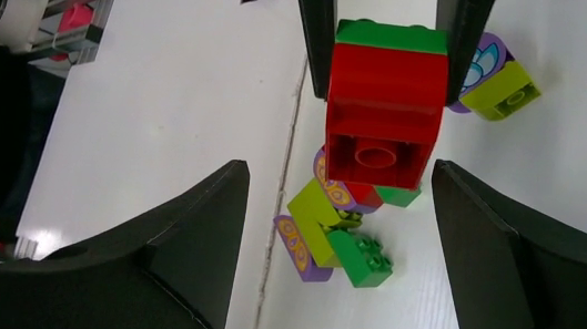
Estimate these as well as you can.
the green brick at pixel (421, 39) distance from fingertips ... 2.2 in
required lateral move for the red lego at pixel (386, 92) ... right
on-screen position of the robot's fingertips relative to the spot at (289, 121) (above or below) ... below
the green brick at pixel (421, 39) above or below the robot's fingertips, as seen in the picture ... above
